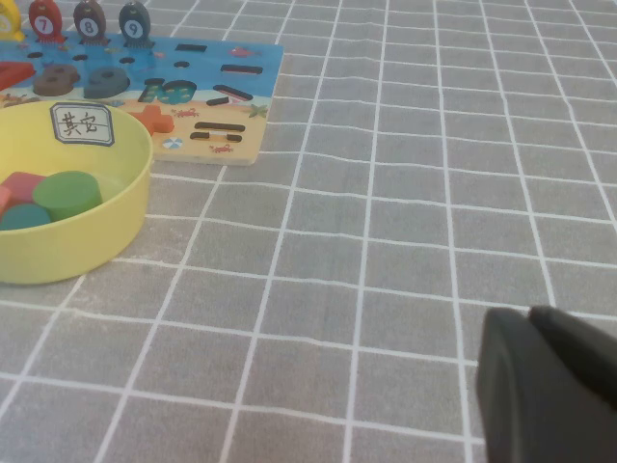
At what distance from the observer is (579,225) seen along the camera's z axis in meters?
0.334

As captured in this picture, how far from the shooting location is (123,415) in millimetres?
243

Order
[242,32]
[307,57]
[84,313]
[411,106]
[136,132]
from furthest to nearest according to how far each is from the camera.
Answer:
[242,32], [307,57], [411,106], [136,132], [84,313]

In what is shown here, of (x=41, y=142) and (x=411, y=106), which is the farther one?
(x=411, y=106)

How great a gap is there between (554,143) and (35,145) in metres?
0.333

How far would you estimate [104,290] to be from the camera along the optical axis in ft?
0.967

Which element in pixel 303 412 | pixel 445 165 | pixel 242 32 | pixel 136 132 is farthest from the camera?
pixel 242 32

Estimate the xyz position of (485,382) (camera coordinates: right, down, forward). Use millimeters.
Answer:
(36, 28, 113)

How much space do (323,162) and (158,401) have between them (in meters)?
0.193

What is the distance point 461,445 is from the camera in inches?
9.20

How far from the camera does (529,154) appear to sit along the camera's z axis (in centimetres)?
38.8

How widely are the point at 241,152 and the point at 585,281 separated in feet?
0.708

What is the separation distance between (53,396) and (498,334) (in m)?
0.208

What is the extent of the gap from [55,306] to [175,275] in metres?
0.059

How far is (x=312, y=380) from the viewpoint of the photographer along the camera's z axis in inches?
10.07

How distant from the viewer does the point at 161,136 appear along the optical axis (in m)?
0.394

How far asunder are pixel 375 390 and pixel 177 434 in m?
0.085

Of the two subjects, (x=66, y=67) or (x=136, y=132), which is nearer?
(x=136, y=132)

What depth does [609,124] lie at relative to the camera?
0.415 m

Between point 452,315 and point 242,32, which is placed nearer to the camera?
point 452,315

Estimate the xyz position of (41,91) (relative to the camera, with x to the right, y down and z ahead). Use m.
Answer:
(-0.188, -0.107, 0.428)

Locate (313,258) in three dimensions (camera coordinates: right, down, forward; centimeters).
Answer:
(0.7, 1.1, 31.4)

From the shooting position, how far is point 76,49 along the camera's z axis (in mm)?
480
